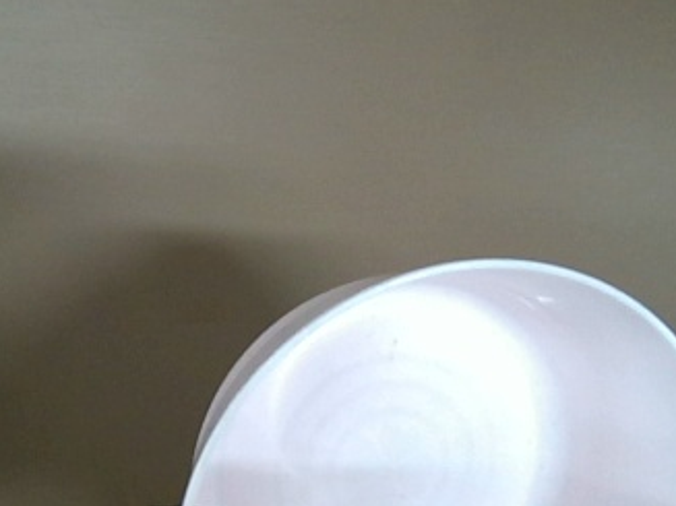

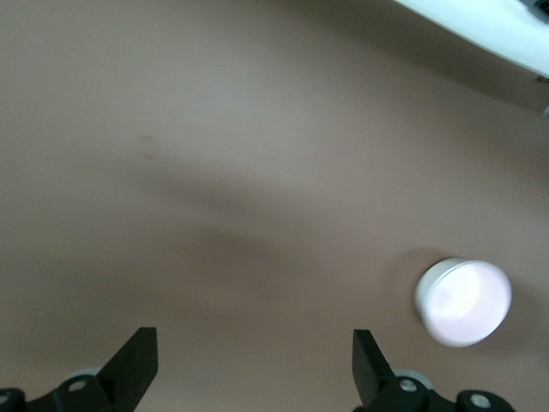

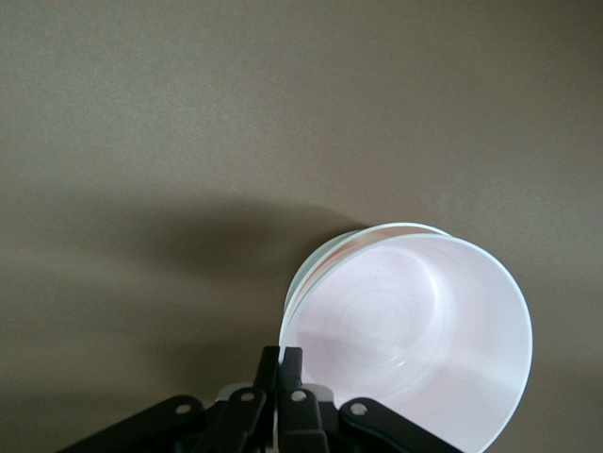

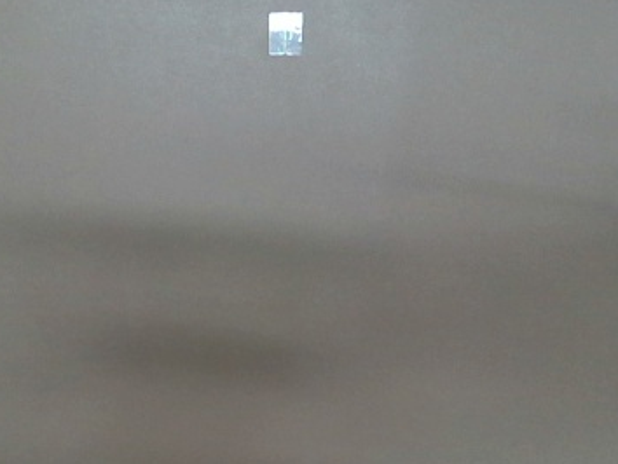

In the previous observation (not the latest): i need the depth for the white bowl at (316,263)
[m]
About 0.189 m.
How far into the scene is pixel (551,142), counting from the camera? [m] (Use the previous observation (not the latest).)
Estimated at 0.243 m.
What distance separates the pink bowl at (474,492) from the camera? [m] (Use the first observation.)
Roughly 0.218 m from the viewpoint.
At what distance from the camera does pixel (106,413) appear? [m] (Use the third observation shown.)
Close to 0.200 m.
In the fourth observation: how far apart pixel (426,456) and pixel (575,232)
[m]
About 0.222 m, straight-line.
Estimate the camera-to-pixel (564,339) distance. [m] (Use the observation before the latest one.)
The depth is 0.278 m.
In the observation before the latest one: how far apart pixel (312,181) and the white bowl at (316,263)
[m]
Best guess: 0.048 m.
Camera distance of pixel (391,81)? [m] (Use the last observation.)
0.522 m, roughly.
